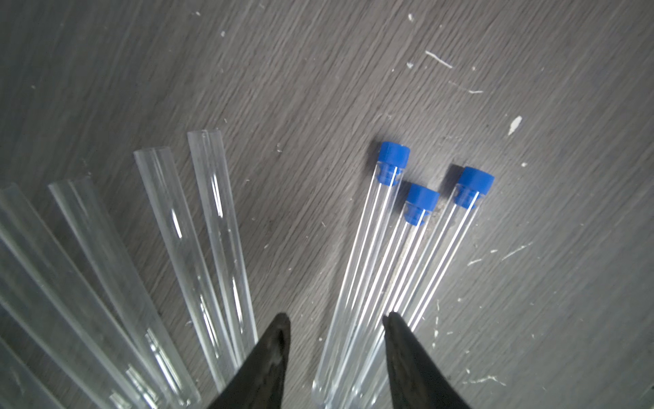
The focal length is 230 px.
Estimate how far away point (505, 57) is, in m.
0.124
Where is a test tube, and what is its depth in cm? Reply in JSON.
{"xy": [393, 154], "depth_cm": 11.7}
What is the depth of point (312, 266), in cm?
14.0
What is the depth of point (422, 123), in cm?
12.8
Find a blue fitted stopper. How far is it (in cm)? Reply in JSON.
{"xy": [423, 198], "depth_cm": 12.3}
